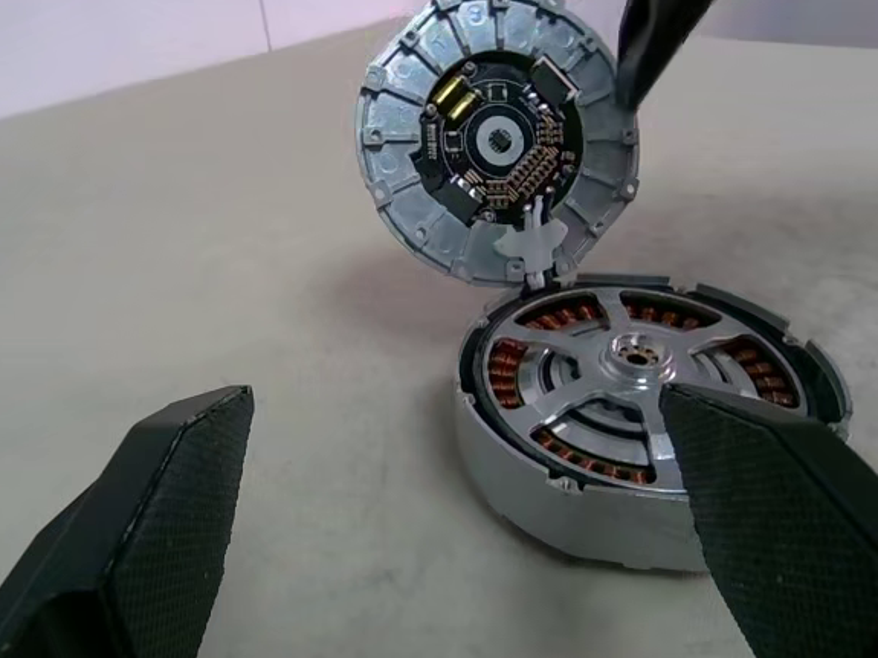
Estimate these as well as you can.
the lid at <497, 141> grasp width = 8 cm
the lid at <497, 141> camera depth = 18 cm
